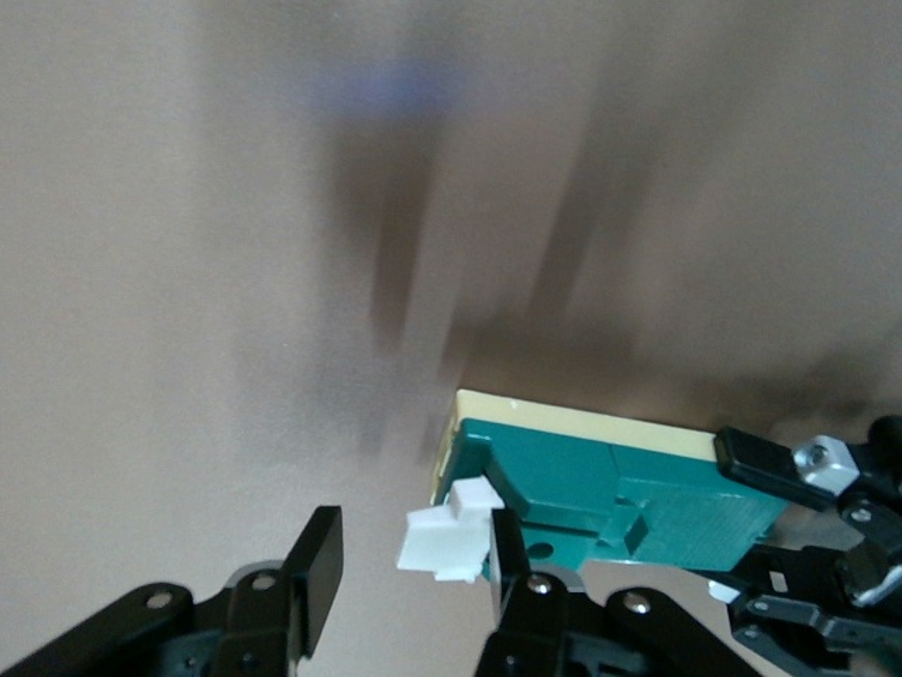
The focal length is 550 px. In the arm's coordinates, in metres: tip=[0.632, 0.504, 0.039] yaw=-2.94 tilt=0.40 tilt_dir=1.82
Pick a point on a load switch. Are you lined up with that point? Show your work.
Load switch: at (620, 494)
Going straight down, the gripper lands at: (418, 539)
Gap right in the image ≈ 0.066 m
Gap up in the image ≈ 0.001 m
Image right, in the arm's axes = (cos(yaw), sin(yaw)) = (cos(-2.94), sin(-2.94)) = (-0.980, -0.200)
Image up, in the arm's axes = (-sin(yaw), cos(yaw)) = (0.200, -0.980)
Move = gap right × image right + gap up × image up = 0.066 × (-0.980, -0.200) + 0.001 × (0.200, -0.980) = (-0.064, -0.014) m
Goal = tip + move = (0.632, 0.504) + (-0.064, -0.014) = (0.568, 0.490) m
Length of the move = √((-0.064)² + (-0.014)²) = 0.066 m
Lined up (within 0.02 m)? 0.066 ≥ 0.02, so no
